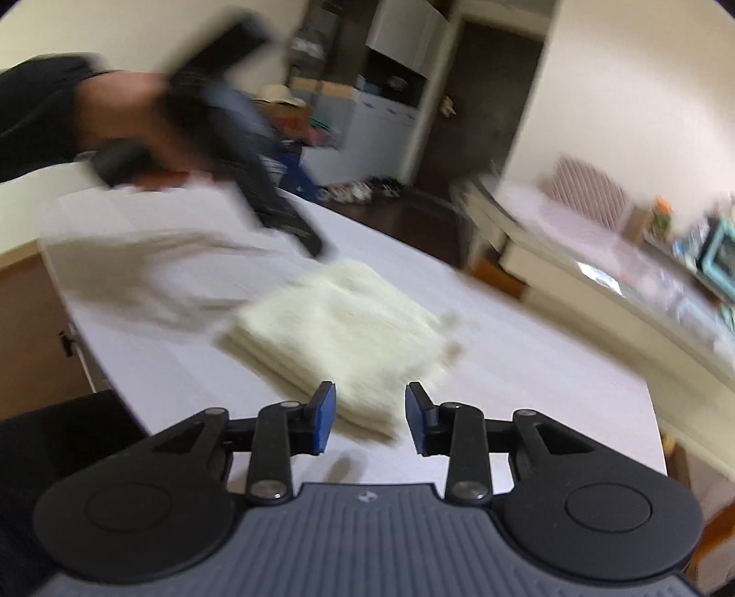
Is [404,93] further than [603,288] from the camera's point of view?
Yes

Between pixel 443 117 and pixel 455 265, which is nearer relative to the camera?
pixel 455 265

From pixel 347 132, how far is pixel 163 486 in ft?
8.953

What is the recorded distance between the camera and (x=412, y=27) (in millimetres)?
2155

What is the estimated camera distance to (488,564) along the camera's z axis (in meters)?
0.036

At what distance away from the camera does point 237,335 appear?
222mm

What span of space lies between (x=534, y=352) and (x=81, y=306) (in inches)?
16.21

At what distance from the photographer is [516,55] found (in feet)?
7.958

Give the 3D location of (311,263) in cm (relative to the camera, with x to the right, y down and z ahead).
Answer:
(-5.9, -4.9, 34.2)

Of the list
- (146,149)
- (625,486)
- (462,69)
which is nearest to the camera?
(625,486)

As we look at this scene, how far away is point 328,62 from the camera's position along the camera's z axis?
210.6cm

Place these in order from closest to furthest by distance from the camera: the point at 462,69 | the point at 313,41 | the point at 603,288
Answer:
the point at 603,288 < the point at 313,41 < the point at 462,69

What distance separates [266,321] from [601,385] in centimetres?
33.2

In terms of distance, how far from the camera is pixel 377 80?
2646mm

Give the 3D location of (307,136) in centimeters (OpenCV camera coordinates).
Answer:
(-42.5, -119.6, 209.2)

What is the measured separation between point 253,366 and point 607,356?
408 mm

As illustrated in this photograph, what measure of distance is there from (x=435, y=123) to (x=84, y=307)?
374.2 centimetres

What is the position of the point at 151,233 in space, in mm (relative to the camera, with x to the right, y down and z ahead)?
(-236, -84, 309)

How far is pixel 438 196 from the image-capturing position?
136.54 inches

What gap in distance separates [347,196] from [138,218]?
97.39 inches

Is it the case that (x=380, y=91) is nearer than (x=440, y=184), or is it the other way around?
(x=380, y=91)

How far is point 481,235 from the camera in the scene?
47.4 centimetres

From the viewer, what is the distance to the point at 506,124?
9.226ft
